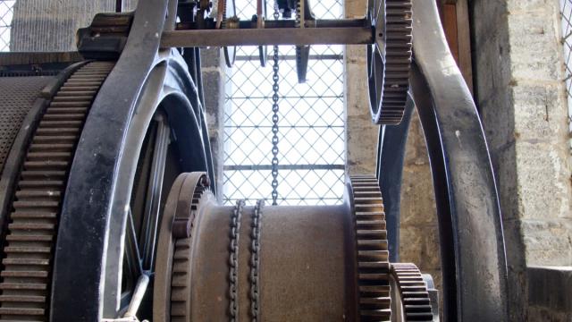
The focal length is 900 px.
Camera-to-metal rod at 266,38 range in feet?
approximately 9.9 feet
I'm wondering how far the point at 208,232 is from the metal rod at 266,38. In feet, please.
approximately 2.2 feet
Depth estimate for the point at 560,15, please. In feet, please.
approximately 14.1 feet
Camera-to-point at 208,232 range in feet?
approximately 9.5 feet
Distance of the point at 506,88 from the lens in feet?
approximately 14.1 feet
